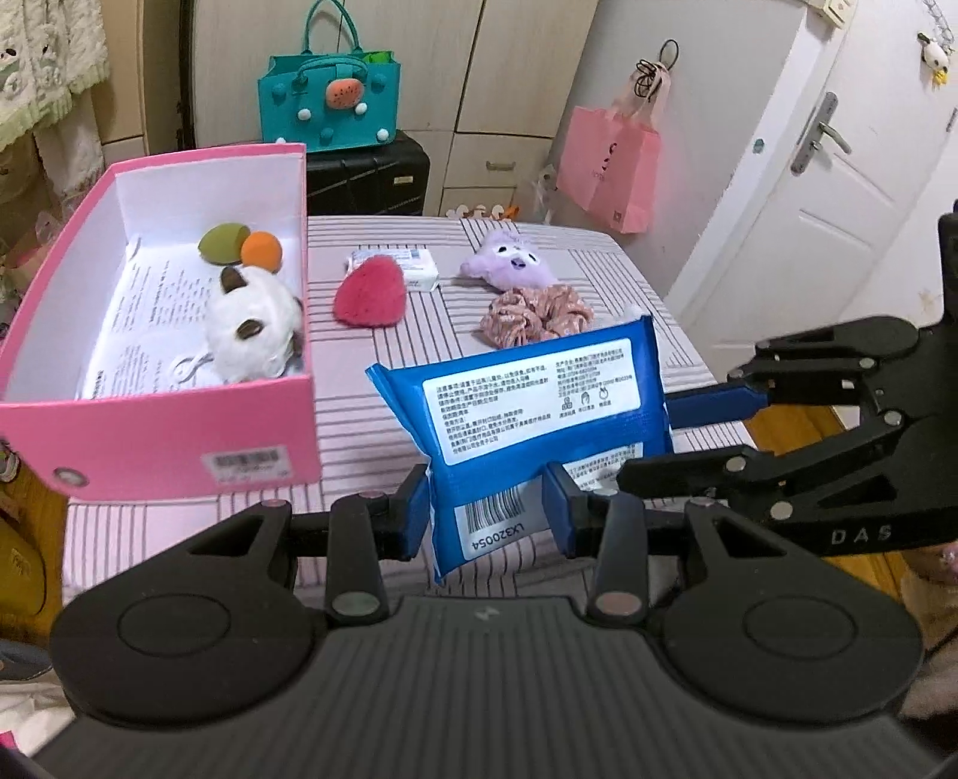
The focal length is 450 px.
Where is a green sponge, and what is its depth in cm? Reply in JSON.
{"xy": [221, 244], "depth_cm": 34.8}
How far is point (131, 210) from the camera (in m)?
0.31
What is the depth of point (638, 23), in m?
0.84
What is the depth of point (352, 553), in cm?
7.5
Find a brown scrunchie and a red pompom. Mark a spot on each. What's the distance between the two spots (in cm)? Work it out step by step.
Brown scrunchie: pixel (520, 317), depth ~ 35.2 cm
Red pompom: pixel (370, 296), depth ~ 34.4 cm
Difference in the image plane ~ 12.0 cm
Depth difference = 35.2 - 34.4 = 0.8 cm
Straight-line distance = sqrt(difference in the image plane**2 + depth difference**2) = sqrt(12.0**2 + 0.8**2) = 12.0 cm
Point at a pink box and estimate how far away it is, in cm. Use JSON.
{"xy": [118, 293], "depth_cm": 30.8}
